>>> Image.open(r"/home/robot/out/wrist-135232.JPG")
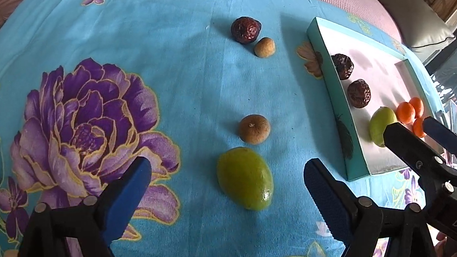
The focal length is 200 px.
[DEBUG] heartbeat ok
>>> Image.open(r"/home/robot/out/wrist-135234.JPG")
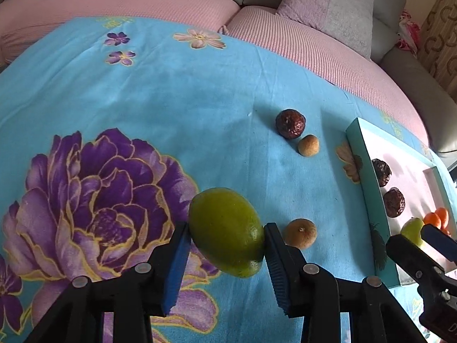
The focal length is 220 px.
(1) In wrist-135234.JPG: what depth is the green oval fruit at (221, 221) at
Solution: 101 mm from the camera.
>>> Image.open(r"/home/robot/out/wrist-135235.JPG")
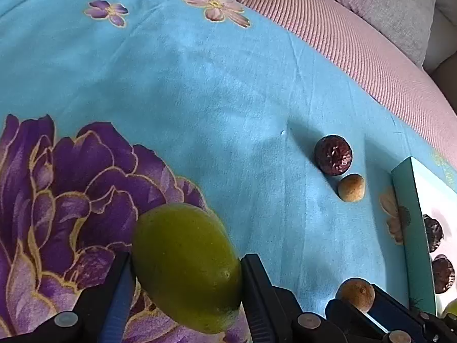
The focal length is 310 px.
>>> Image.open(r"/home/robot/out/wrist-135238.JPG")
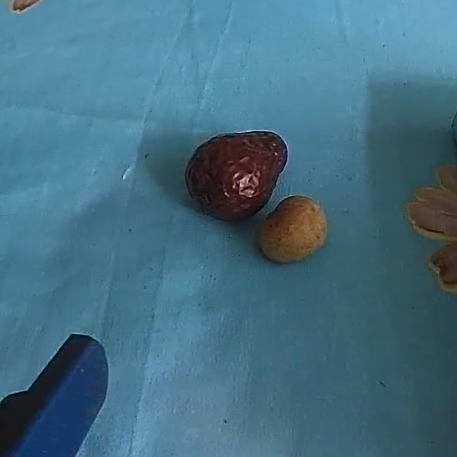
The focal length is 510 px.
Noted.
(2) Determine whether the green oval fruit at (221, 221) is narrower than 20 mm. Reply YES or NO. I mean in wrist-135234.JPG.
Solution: NO
